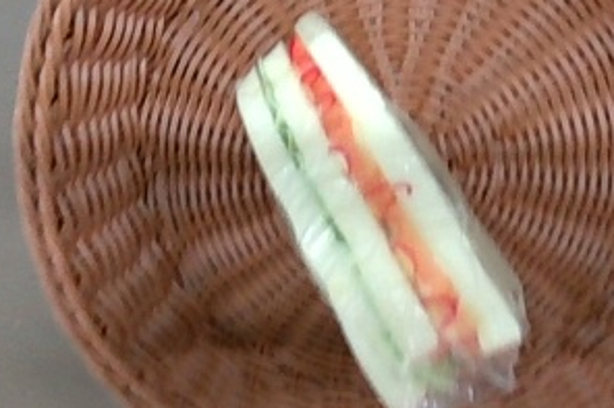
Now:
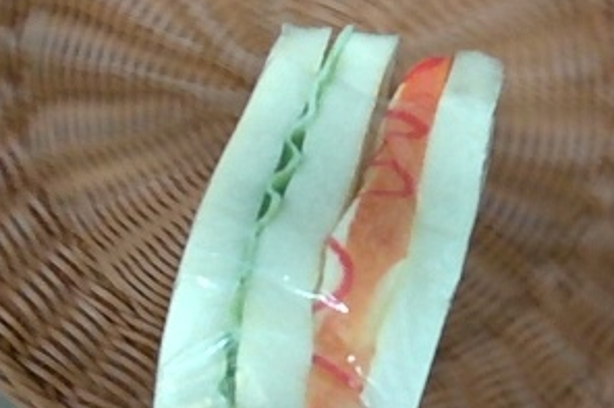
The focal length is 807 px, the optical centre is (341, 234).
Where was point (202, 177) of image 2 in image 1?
hidden
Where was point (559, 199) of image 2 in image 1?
out of view
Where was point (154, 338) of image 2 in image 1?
[348, 401]
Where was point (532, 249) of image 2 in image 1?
out of view
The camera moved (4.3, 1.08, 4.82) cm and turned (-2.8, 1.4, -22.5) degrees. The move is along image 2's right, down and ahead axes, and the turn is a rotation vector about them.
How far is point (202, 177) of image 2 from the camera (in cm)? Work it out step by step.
Match in image 1: hidden, so can't triangulate
Estimated depth ≈ 30.0 cm
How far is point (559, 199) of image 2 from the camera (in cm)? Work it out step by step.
Match in image 1: out of view, so can't triangulate
Estimated depth ≈ 28.5 cm
